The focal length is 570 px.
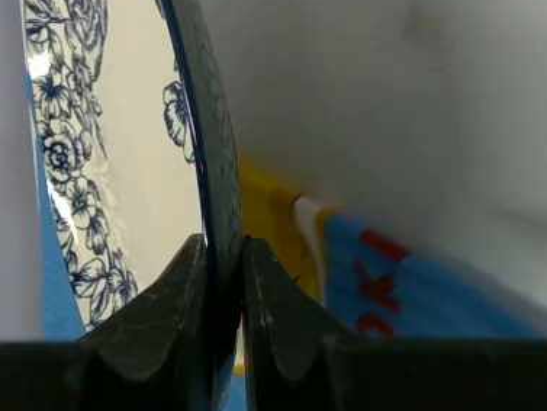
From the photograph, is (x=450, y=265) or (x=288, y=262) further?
(x=288, y=262)

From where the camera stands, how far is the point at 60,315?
55.3cm

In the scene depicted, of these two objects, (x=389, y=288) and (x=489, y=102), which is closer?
(x=489, y=102)

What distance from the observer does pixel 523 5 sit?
0.471ft

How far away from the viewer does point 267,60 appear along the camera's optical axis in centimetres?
22.8

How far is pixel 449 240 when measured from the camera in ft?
0.576

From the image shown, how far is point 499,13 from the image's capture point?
149 millimetres

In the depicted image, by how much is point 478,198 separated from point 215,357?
0.089 m

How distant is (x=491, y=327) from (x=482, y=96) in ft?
0.208

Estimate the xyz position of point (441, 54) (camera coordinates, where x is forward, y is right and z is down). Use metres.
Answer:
(0.165, 0.048, -0.043)

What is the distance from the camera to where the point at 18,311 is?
2.170 feet

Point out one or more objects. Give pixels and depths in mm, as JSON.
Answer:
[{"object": "plate", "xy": [108, 67], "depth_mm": 213}]

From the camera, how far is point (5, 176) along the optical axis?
1.990ft

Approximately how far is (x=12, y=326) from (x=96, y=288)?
464mm

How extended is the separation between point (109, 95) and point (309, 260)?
10.2 cm

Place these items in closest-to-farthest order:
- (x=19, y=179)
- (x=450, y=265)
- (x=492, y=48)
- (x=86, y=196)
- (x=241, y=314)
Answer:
(x=241, y=314)
(x=492, y=48)
(x=450, y=265)
(x=86, y=196)
(x=19, y=179)

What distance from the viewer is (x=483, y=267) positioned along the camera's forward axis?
168 mm

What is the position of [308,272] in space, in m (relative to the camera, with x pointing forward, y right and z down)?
(0.229, 0.013, 0.026)
